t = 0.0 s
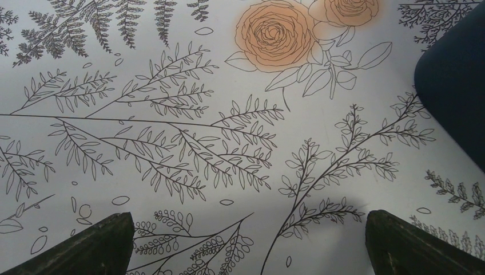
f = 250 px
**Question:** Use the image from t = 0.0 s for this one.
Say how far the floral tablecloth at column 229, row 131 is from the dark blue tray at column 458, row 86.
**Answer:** About 8.9 centimeters, straight-line.

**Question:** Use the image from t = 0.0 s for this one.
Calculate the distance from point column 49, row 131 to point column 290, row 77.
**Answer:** The distance is about 11.8 centimeters.

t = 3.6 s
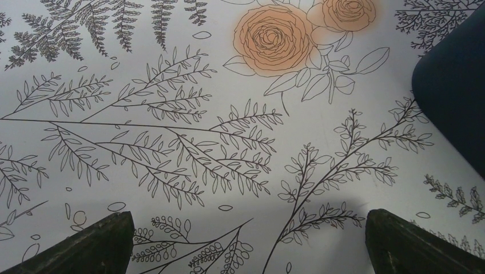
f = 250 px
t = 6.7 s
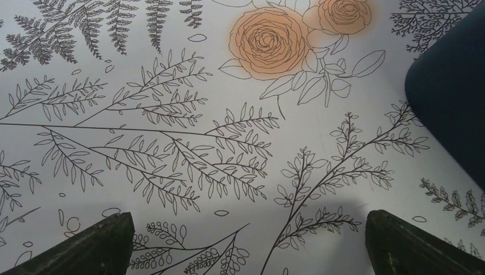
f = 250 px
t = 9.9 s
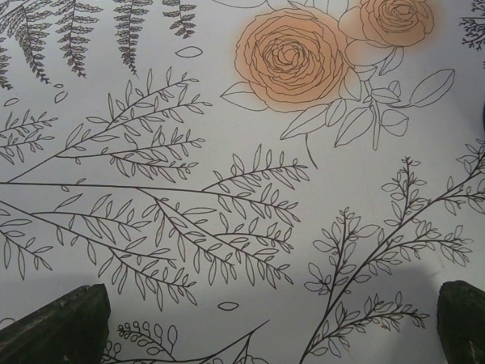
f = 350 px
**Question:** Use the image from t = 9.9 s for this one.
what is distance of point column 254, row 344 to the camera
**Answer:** Estimated at 9.7 centimeters.

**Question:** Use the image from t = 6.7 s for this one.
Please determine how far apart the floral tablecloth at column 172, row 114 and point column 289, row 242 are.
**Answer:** They're about 7.5 centimeters apart.

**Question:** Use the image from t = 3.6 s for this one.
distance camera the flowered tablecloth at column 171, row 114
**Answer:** Maybe 11.5 centimeters.

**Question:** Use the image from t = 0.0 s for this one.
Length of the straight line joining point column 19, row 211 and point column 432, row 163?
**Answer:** Just about 18.1 centimeters.

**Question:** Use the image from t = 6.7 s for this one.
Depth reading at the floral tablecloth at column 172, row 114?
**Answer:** Maybe 11.4 centimeters.

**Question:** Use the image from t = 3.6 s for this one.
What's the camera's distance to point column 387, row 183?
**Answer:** 10.2 centimeters or so.

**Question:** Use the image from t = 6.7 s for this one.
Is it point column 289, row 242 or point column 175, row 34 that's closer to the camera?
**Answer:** The nearer one is point column 289, row 242.

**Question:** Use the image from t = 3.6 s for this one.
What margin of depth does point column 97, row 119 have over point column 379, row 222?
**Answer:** About 3.1 centimeters.

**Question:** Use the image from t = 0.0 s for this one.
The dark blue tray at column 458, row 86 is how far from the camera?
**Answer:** Close to 8.9 centimeters.

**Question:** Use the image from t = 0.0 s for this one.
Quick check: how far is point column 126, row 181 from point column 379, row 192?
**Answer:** My estimate is 10.9 centimeters.

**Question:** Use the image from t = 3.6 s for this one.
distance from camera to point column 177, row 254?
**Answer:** Close to 10.0 centimeters.

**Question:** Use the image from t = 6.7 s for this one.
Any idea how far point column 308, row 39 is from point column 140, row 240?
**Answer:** Around 11.8 centimeters, point to point.

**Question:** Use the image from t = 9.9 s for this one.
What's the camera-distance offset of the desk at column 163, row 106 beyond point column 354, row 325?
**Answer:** Roughly 2.2 centimeters.

